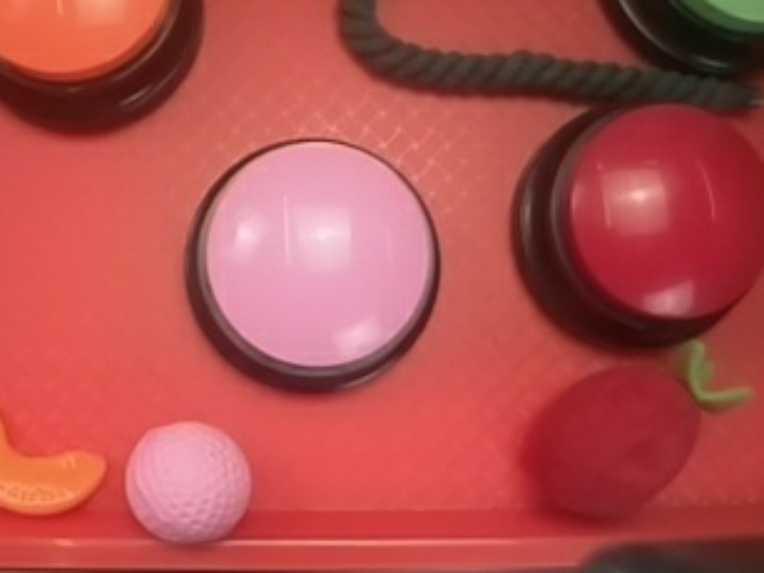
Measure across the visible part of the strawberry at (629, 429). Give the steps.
Real size: about 4.1 cm
Endpoints: (582, 382), (675, 475)
Size in the image = sqrt((675 - 582)^2 + (475 - 382)^2) = 132 px
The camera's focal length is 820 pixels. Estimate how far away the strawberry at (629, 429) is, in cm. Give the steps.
Depth = focal length * real size / size in the image = 820 * 4.1 / 132 = 25.5 cm
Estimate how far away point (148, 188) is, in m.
0.293
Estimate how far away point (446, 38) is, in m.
0.297
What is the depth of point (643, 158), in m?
0.258
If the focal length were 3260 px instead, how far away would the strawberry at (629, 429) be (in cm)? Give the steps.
Depth = focal length * real size / size in the image = 3260 * 4.1 / 132 = 101.3 cm
